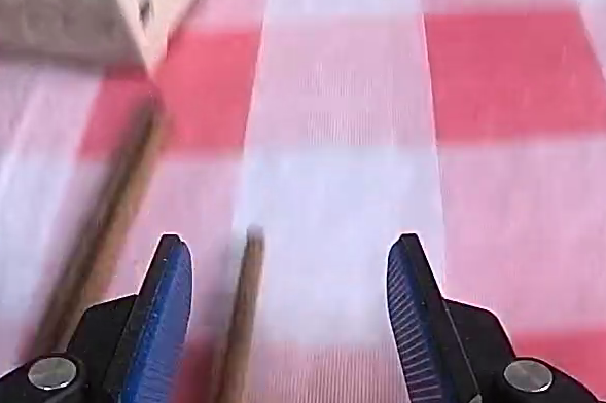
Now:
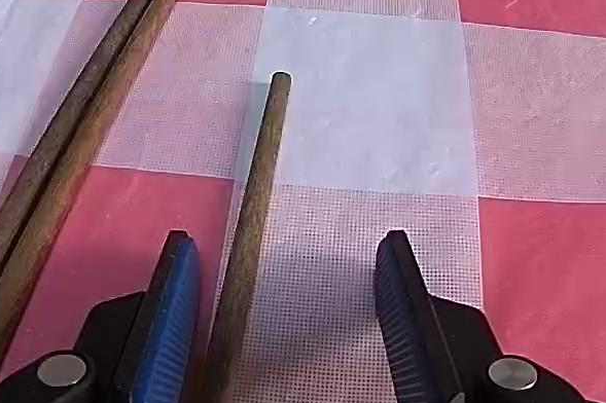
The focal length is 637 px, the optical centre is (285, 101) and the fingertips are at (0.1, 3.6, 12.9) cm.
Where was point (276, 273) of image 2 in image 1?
out of view
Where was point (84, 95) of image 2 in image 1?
[79, 266]
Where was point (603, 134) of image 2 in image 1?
[585, 248]
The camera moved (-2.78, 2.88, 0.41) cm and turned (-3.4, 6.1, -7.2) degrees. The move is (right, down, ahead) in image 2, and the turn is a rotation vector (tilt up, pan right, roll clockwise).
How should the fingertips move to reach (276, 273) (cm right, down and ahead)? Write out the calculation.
Same point in image 1: out of view, so can't triangulate
Estimated depth ≈ 13.0 cm
Right of the camera = (x − centre x) × depth / focal length = (276 − 285) × 13.0 / 637 = -0.2 cm
Down from the camera = (y − centre y) × depth / focal length = (273 − 101) × 13.0 / 637 = 3.5 cm
From the fingertips = (right, down, depth) − fingertips = (-0.2, 3.5, 13.0) − (0.1, 3.6, 12.9) = (-0.3, -0.1, 0.1) cm
Is that point where the fingertips would close? yes
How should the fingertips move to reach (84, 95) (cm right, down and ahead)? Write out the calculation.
Same point in image 1: (79, 266)
Lens distortion: too large to triangulate
Estimated depth ≈ 15.8 cm
Right of the camera ≈ -5.2 cm
Down from the camera ≈ -0.2 cm
From the fingertips = (right, down, depth) − fingertips = (-5.2, -0.2, 15.8) − (0.1, 3.6, 12.9) = (-5.3, -3.8, 2.9) cm
Is that point where the fingertips would close? no
